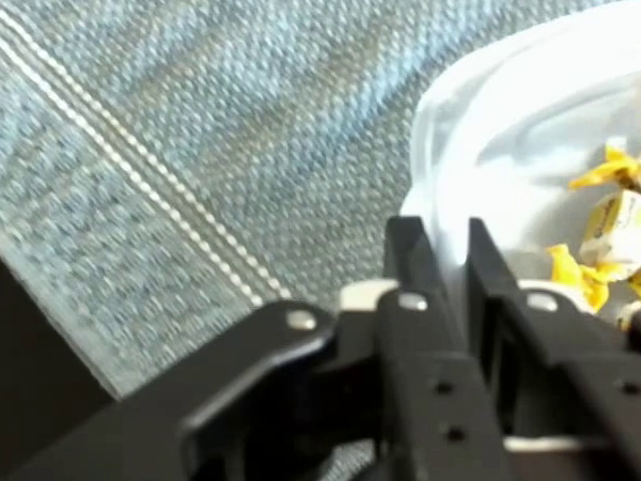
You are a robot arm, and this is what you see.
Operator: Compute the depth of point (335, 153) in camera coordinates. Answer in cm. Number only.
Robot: 28.2
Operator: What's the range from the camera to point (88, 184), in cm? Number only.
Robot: 29.0
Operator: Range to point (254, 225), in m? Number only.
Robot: 0.280
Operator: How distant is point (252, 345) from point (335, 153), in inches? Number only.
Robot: 6.8
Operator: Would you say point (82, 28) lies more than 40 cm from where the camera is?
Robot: no
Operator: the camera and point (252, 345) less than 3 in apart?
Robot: no
